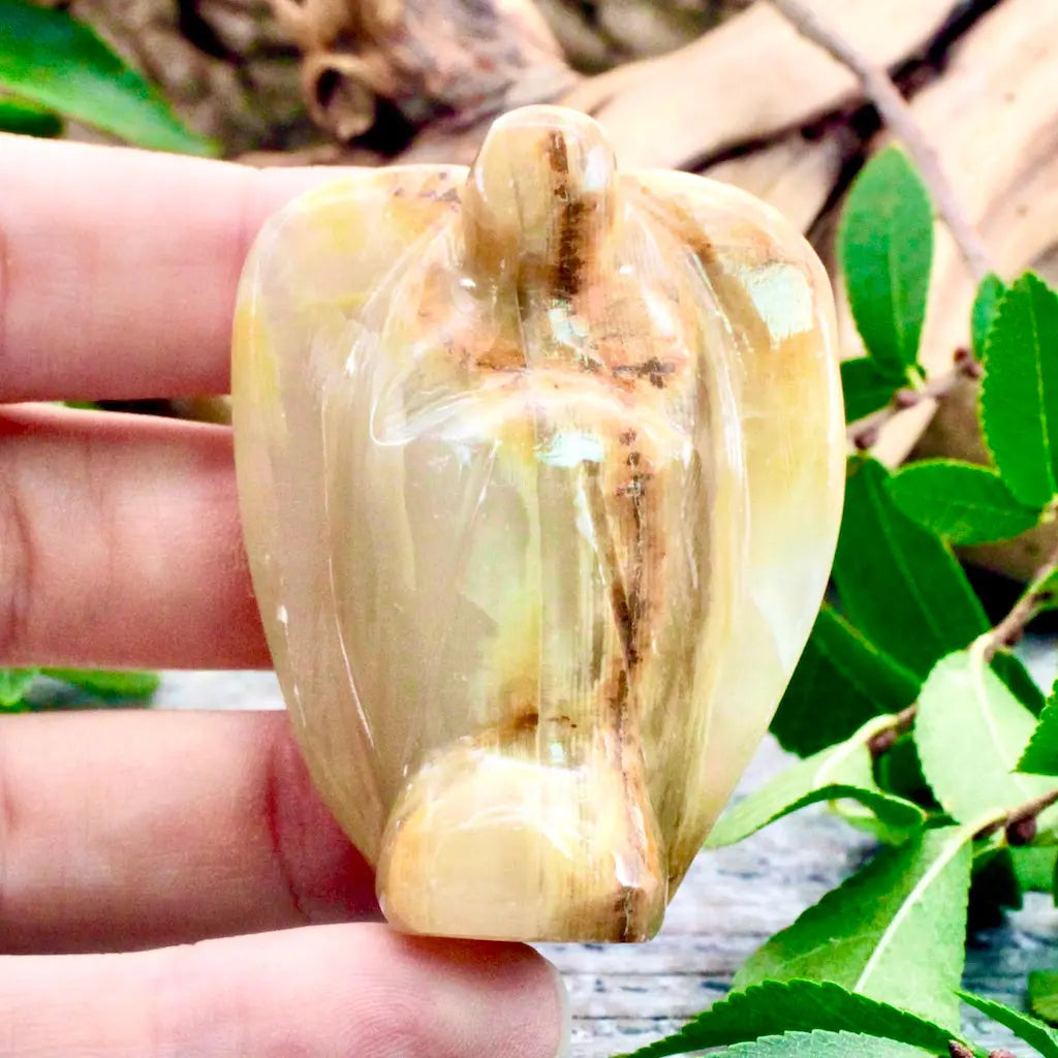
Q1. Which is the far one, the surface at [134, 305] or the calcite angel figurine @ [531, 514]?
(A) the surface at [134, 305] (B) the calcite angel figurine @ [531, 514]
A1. (A)

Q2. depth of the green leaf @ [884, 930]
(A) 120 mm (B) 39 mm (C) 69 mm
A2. (A)

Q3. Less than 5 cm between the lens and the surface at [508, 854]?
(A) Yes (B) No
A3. (B)

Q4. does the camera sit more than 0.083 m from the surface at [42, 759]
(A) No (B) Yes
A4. (B)

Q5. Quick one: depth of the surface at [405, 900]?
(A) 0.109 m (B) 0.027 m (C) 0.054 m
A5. (A)

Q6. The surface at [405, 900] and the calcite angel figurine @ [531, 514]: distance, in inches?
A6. 1.0 in

